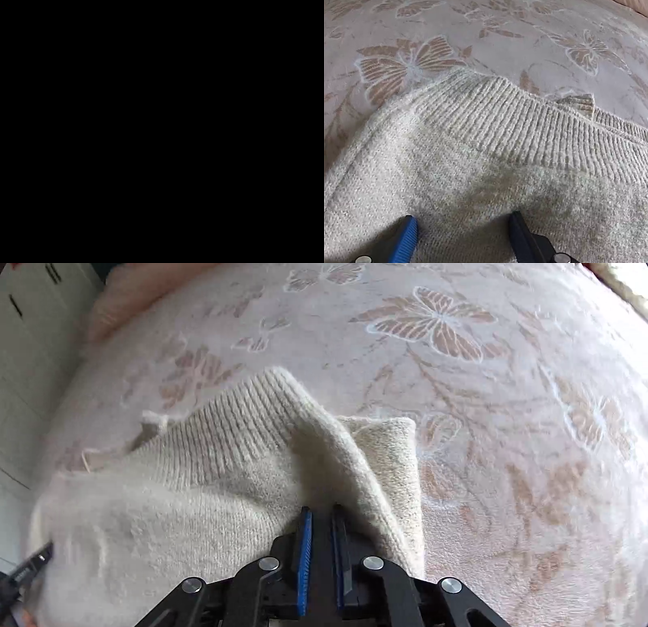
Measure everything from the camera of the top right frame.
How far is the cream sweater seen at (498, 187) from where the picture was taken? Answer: About 12.5 centimetres.
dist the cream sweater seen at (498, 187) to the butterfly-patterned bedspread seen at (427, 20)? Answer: About 28.0 centimetres.
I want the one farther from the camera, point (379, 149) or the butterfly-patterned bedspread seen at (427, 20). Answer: The butterfly-patterned bedspread seen at (427, 20).
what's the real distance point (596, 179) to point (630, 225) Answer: About 4.1 centimetres.
